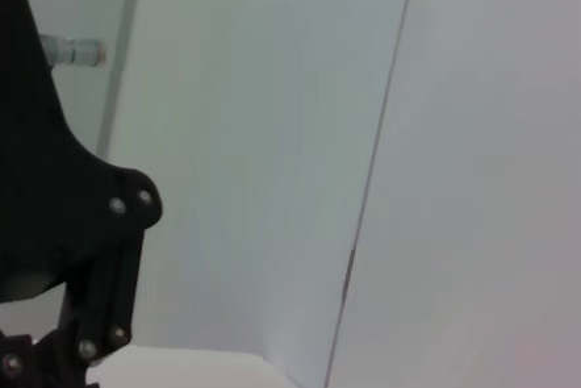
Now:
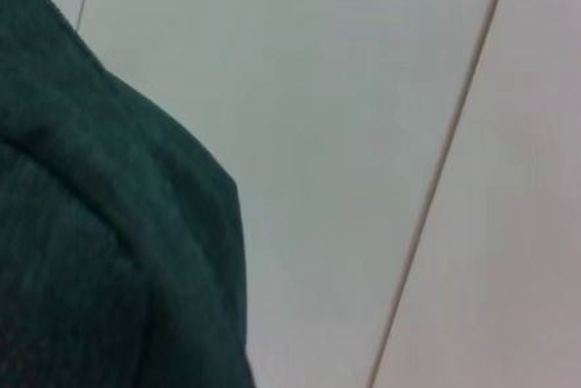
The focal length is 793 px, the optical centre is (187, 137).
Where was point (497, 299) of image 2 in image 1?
out of view
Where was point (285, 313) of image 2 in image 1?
out of view
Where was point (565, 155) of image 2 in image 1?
out of view
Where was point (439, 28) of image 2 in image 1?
out of view
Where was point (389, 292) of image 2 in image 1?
out of view
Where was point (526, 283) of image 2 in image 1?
out of view
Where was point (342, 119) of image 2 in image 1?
out of view
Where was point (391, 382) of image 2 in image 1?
out of view
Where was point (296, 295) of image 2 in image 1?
out of view
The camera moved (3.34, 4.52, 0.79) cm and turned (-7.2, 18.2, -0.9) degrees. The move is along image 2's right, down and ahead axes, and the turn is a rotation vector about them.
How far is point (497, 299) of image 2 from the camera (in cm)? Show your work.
Match in image 1: out of view, so can't triangulate
Depth: about 41.7 cm
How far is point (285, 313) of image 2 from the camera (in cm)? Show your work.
Match in image 1: out of view, so can't triangulate
Depth: about 51.6 cm
